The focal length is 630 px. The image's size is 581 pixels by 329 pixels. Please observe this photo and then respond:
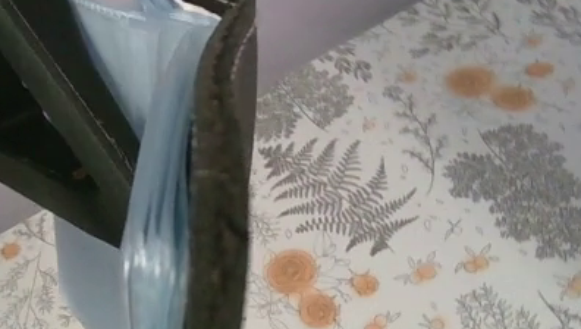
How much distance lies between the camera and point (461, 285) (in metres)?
0.467

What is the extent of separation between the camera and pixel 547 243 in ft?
1.570

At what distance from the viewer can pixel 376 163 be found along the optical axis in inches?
21.78

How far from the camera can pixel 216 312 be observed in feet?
0.210

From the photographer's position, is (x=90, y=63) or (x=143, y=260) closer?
(x=143, y=260)

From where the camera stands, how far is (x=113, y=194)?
11.1cm

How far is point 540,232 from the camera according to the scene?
48.4cm

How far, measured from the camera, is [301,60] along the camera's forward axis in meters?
0.701

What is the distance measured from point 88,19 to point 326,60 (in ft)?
1.787

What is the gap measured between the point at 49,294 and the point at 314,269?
0.233m

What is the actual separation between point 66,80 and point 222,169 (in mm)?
56

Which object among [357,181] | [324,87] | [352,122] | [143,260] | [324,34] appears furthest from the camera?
[324,34]

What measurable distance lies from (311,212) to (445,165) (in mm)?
112

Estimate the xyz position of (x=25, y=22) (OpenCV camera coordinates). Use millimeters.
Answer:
(-49, -26, 111)

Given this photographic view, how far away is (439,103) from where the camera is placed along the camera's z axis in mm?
586

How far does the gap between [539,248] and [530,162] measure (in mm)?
80

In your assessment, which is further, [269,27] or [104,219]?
[269,27]

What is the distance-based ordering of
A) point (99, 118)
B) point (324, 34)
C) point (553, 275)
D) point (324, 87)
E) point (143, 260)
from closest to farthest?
point (143, 260)
point (99, 118)
point (553, 275)
point (324, 87)
point (324, 34)

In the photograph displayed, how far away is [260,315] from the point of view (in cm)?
47.6

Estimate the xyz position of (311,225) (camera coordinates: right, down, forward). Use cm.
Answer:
(1.5, 5.0, 52.3)

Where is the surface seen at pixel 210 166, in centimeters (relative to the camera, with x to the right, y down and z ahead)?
(-0.9, 0.0, 6.7)

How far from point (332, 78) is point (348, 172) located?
0.398ft

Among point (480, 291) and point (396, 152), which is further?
point (396, 152)
